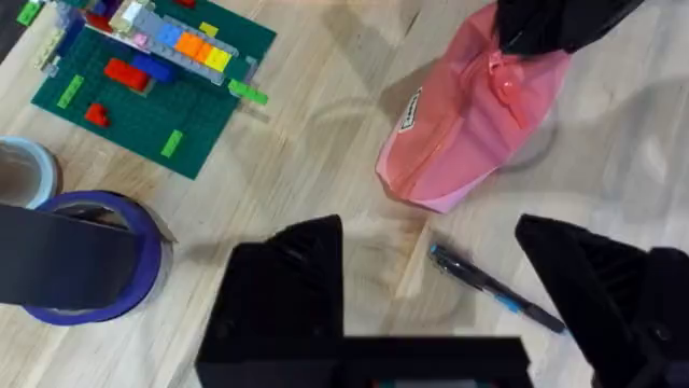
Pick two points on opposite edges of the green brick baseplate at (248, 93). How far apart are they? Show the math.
Real size ~ 3.1 cm
Edges: (230, 84), (266, 102)
Apparent size = sqrt((266 - 230)**2 + (102 - 84)**2) = 40 px
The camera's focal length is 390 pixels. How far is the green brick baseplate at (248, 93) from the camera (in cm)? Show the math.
Depth = focal length * real size / apparent size = 390 * 3.1 / 40 = 30.2 cm
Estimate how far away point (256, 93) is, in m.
0.31
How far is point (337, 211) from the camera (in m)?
0.35
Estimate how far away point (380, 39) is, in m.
0.38
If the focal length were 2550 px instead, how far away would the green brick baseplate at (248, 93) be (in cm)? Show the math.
Depth = focal length * real size / apparent size = 2550 * 3.1 / 40 = 197.6 cm
